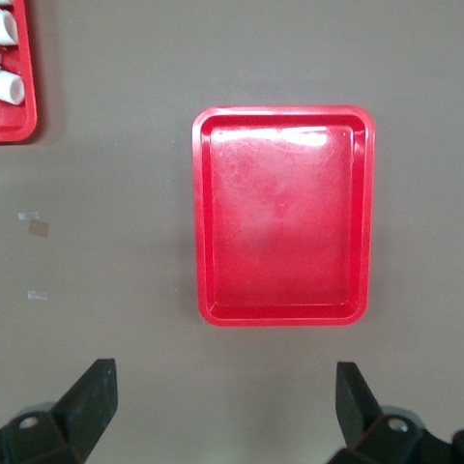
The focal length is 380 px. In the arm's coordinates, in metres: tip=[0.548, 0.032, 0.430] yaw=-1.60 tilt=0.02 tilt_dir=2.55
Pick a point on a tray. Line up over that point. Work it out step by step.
Tray: at (281, 216)
Going straight down, the gripper lands at: (248, 234)
Error right in the image ≈ 0.052 m
Error up in the image ≈ 0.029 m
Image right, in the arm's axes = (cos(yaw), sin(yaw)) = (cos(-1.60), sin(-1.60)) = (-0.029, -1.000)
Image up, in the arm's axes = (-sin(yaw), cos(yaw)) = (1.000, -0.029)
Move = error right × image right + error up × image up = 0.052 × (-0.029, -1.000) + 0.029 × (1.000, -0.029) = (0.027, -0.053) m
New position = tip + move = (0.548, 0.032) + (0.027, -0.053) = (0.575, -0.021) m
Length of the move = √(0.027² + (-0.053)²) = 0.059 m
Lined up to begin with (within 0.02 m)? 0.059 ≥ 0.02, so no
